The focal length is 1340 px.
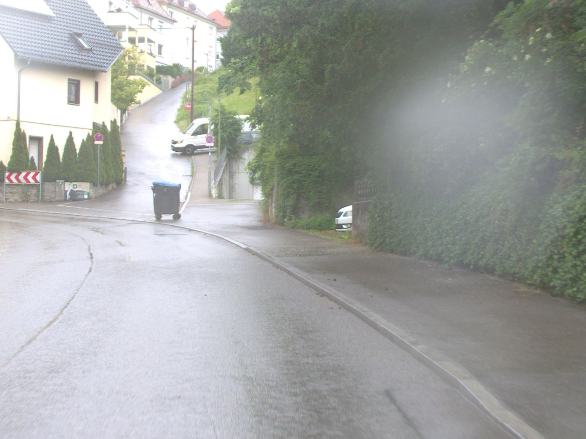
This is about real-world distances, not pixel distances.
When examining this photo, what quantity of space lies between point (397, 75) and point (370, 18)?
4.98 ft

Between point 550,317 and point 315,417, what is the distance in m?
6.46

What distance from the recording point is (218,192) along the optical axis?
67.3m

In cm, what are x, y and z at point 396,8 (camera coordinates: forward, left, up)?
(2477, -191, 387)

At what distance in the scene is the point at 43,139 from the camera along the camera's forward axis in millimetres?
68064

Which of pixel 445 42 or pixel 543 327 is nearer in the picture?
pixel 543 327

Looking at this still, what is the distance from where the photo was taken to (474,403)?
385 inches

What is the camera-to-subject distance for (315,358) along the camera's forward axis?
12402 mm

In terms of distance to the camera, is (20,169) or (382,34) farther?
(20,169)

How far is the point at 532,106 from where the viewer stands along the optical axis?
21.0 metres

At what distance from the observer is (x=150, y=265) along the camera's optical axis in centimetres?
2596

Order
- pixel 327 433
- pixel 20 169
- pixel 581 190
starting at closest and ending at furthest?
pixel 327 433 < pixel 581 190 < pixel 20 169

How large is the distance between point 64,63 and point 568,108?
5334cm

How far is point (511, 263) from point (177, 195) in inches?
1181

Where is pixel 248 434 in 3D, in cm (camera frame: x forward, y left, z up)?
(856, 28, -136)

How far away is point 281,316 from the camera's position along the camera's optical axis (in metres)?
16.4

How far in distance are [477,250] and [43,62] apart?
160 feet

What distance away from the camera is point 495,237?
69.2ft

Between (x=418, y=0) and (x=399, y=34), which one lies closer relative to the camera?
(x=399, y=34)

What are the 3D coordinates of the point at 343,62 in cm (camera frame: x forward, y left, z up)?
(2601, -97, 303)

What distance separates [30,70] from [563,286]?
175ft

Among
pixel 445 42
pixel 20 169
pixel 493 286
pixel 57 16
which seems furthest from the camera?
pixel 57 16

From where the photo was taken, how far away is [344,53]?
25.4 m
